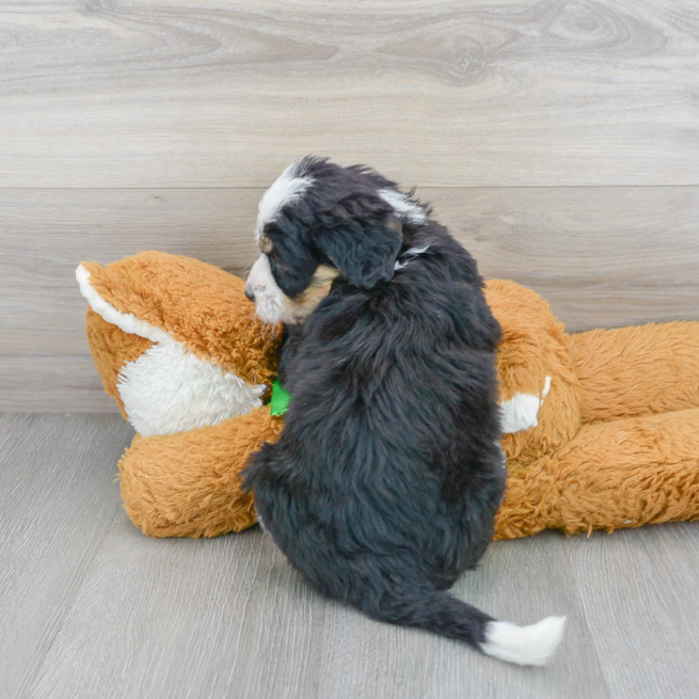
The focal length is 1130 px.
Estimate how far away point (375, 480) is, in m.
0.798
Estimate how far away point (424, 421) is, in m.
0.804
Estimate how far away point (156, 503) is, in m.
0.895
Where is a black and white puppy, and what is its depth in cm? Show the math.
Position in the image: (380, 406)
Edges: (329, 162), (435, 632)
Apparent size = √((435 - 329)² + (632 - 162)²) = 482 px
Real size ≈ 34.5 cm
Distance = focal length × real size / apparent size = 1130 × 34.5 / 482 = 80.9 cm
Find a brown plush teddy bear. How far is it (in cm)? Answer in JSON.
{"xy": [551, 399], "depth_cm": 91.1}
